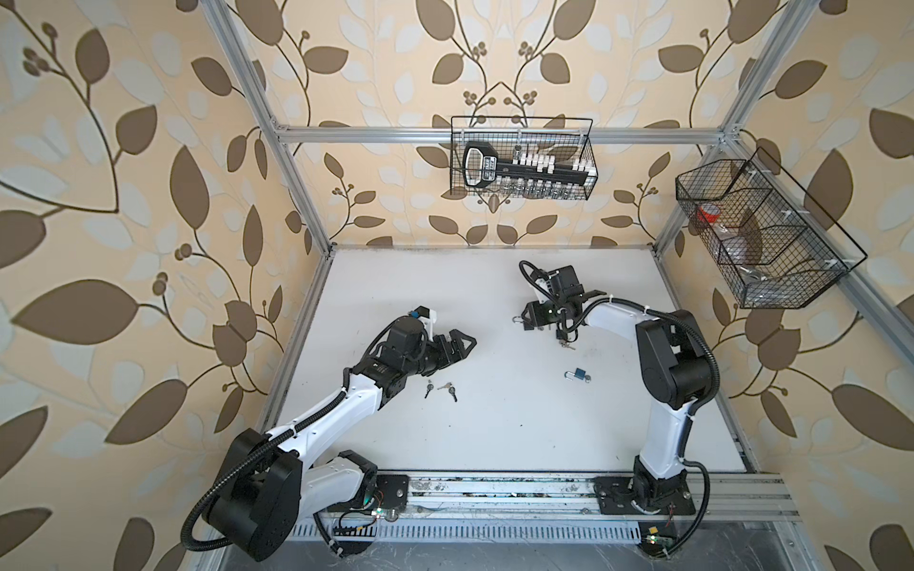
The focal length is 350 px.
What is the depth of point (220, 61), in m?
0.772
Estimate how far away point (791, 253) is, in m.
0.714
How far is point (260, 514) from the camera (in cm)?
40.5
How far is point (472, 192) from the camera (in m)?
1.134
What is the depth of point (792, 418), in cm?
75.3
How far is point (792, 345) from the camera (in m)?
0.745
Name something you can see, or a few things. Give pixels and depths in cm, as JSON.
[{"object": "blue padlock", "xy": [577, 374], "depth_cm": 92.9}, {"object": "aluminium base rail", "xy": [444, 506], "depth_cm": 74.3}, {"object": "black tool set in basket", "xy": [482, 166], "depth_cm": 86.0}, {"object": "red object in basket", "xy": [707, 211], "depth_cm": 88.8}, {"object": "back wire basket", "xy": [518, 158], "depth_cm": 83.5}, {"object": "side wire basket", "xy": [775, 249], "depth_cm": 74.3}]
